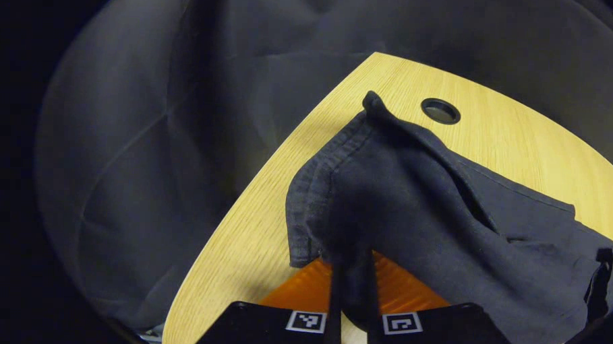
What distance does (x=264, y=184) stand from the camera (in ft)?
0.679

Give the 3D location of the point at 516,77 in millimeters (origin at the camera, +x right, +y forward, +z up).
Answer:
(382, 220, 213)

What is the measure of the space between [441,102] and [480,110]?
0.263 ft

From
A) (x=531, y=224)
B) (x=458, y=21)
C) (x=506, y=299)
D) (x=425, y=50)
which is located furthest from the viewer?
(x=425, y=50)

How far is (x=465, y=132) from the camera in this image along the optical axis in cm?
22.8

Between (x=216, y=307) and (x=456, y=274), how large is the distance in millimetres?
202

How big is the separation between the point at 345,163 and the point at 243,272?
5.68 inches

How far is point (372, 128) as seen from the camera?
0.214m

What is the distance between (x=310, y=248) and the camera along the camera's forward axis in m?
0.157

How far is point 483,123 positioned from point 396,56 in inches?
9.93

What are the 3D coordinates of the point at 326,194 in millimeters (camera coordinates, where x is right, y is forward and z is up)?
(17, 182, -22)

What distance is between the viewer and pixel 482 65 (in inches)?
10.21

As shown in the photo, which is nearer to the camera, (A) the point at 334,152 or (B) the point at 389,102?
(A) the point at 334,152

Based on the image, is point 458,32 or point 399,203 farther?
point 458,32

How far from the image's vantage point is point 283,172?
0.213 meters

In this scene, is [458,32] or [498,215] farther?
[458,32]

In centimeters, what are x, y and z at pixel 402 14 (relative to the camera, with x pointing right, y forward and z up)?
(15.8, 27.5, 34.6)

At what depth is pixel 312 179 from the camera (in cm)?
19.0

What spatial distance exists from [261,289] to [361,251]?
0.287 feet

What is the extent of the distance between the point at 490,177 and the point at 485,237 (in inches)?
3.63

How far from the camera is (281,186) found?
0.668 feet

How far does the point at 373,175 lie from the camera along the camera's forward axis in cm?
18.6

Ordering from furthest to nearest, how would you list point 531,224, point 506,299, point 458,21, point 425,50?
point 425,50
point 458,21
point 531,224
point 506,299
